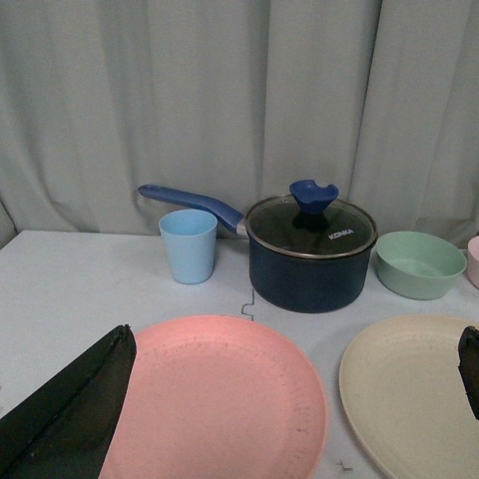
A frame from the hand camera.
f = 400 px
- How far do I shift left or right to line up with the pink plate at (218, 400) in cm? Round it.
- left by 4 centimetres
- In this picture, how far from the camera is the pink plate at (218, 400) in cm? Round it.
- 39 centimetres
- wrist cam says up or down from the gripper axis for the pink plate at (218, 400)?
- down
